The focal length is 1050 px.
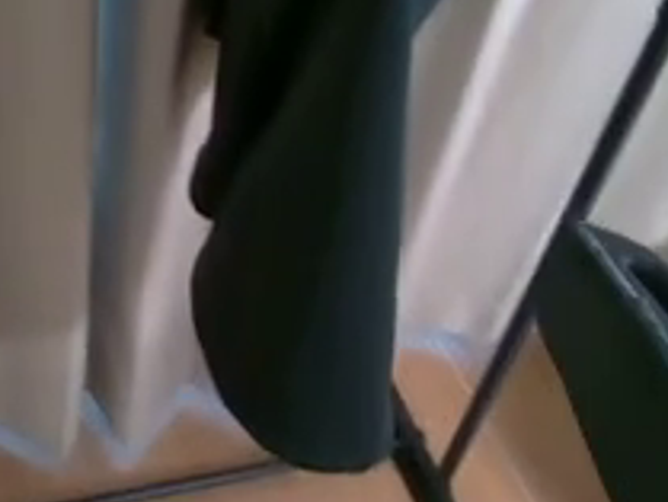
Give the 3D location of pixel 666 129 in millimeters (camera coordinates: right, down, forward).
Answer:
(361, -135, 1307)

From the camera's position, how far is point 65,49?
94.3 centimetres

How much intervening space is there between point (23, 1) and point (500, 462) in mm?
982

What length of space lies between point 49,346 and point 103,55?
399mm

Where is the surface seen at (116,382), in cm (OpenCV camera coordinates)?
(-28.1, 16.9, 132.9)

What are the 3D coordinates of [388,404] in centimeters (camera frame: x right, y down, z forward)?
(3.6, 11.3, 79.3)

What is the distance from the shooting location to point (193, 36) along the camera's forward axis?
99.1 cm

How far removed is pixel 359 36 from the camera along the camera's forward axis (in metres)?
0.634

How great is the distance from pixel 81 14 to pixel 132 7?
1.89 inches

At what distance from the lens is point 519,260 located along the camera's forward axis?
1.443 m

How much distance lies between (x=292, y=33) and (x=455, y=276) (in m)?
0.773

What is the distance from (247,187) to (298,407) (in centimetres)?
16.7

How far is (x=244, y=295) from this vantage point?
0.773 metres

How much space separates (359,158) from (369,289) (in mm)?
99

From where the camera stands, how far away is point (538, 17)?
113.7cm

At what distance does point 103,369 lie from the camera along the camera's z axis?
4.334 feet

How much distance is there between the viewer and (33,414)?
51.01 inches

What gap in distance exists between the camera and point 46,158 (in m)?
1.022
